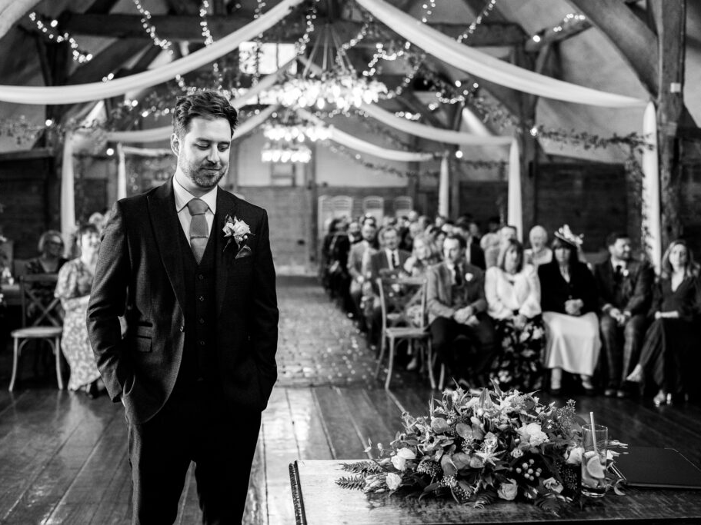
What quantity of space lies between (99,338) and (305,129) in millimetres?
10119

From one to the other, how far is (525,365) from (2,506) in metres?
3.98

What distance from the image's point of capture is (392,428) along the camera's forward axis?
5.32 metres

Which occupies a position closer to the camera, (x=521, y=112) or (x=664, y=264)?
(x=664, y=264)

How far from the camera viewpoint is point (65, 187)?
10221 mm

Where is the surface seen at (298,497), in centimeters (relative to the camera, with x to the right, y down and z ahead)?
(-15, 69, 249)

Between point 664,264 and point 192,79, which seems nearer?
point 664,264

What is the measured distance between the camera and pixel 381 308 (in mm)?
8222

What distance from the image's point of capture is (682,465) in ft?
9.14

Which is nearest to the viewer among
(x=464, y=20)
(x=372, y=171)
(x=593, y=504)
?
(x=593, y=504)

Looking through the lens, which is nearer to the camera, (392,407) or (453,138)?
(392,407)

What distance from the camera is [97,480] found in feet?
13.7

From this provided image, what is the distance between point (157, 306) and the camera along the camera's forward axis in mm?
2248

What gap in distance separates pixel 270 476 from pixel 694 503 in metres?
2.30

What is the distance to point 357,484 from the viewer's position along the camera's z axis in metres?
2.57

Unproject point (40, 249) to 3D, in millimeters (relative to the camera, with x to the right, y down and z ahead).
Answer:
(-2744, -116, 7563)

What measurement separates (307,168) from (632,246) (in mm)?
9272

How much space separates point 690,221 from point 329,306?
17.5 feet

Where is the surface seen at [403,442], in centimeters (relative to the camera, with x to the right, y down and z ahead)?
(16, 55, 262)

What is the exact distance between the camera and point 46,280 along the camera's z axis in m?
6.81

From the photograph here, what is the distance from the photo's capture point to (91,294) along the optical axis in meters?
2.31

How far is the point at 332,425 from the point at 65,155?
6289mm

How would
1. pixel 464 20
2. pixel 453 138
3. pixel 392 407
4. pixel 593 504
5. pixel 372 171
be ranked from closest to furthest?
1. pixel 593 504
2. pixel 392 407
3. pixel 453 138
4. pixel 464 20
5. pixel 372 171
